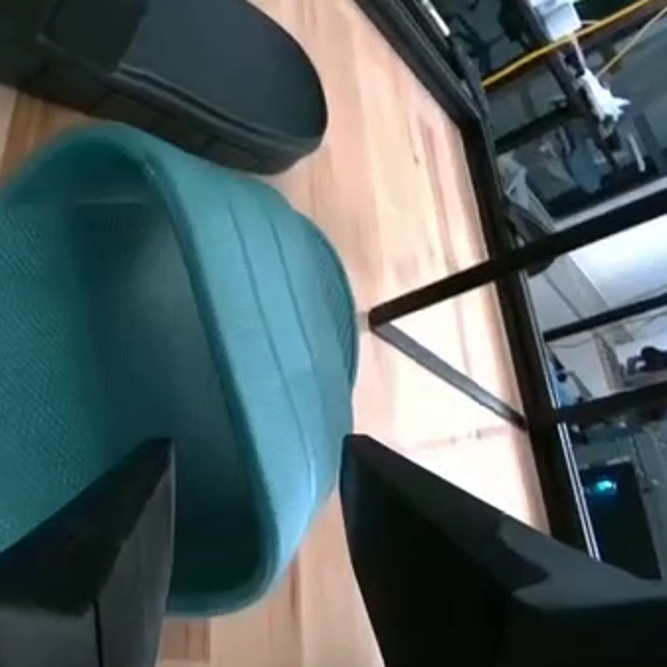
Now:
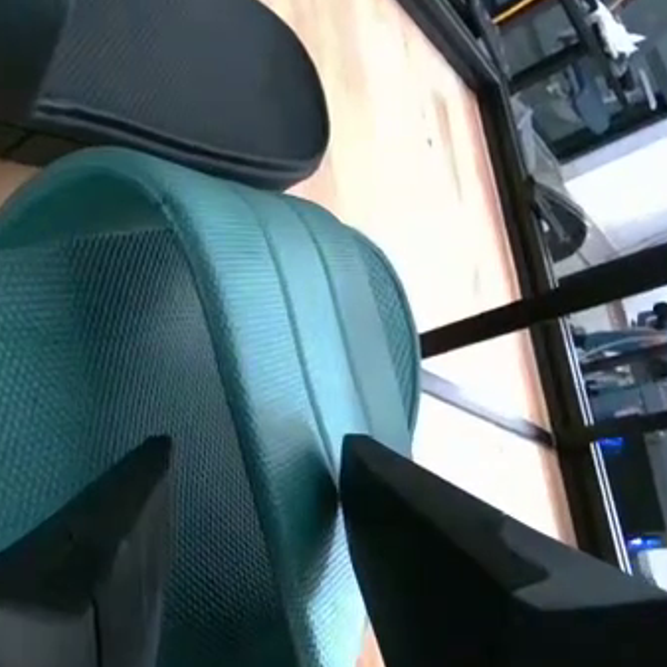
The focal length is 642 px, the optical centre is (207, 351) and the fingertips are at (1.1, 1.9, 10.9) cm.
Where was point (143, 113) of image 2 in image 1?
[191, 84]
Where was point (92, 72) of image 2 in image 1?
[160, 48]
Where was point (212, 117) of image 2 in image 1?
[238, 97]
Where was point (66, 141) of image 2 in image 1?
[135, 102]
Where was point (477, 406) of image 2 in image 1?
[451, 374]
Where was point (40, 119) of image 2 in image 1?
[120, 80]
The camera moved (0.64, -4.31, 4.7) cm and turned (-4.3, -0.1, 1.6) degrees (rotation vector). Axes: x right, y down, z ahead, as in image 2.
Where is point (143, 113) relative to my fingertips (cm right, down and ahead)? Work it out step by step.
Match in image 1: (191, 84)
Lens distortion: small
Without the rotation = (191, 84) rotated by (4.3, 0.1, -1.6) degrees = (183, 26)
Shift in y = 26 − 113 = -87 px
Pixels from centre = 26 − 351 = -325 px
Depth = (focal length × move down − pixels from centre × move ahead) ÷ shift = (642 × (-4.31) − (-325) × 4.7) ÷ (-87) = (-2767.02 − (-1527.5)) ÷ (-87) = -1239.52 ÷ (-87) = 14.2 cm
Right of the camera = (x − centre x) × depth ÷ focal length = (143 − 207) × 14.2 ÷ 642 = -1.4 cm
Down from the camera = (y − centre y) × depth ÷ focal length = (113 − 351) × 14.2 ÷ 642 = -5.3 cm
Offset = (right, down, depth) − fingertips = (-1.4, -5.3, 14.2) − (1.1, 1.9, 10.9) = (-2.5, -7.2, 3.3) cm
Would the fingertips close on that exact spot? no
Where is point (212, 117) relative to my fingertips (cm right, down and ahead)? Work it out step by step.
Match in image 1: (238, 97)
Lens distortion: small
Without the rotation = (238, 97) rotated by (4.3, 0.1, -1.6) degrees = (232, 39)
Shift in y = 39 − 117 = -78 px
Pixels from centre = 39 − 351 = -312 px
Depth = (focal length × move down − pixels from centre × move ahead) ÷ shift = (642 × (-4.31) − (-312) × 4.7) ÷ (-78) = (-2767.02 − (-1466.4)) ÷ (-78) = -1300.62 ÷ (-78) = 16.7 cm
Right of the camera = (x − centre x) × depth ÷ focal length = (212 − 207) × 16.7 ÷ 642 = 0.1 cm
Down from the camera = (y − centre y) × depth ÷ focal length = (117 − 351) × 16.7 ÷ 642 = -6.1 cm
Offset = (right, down, depth) − fingertips = (0.1, -6.1, 16.7) − (1.1, 1.9, 10.9) = (-1.0, -8.0, 5.8) cm
Would the fingertips close on that exact spot? no
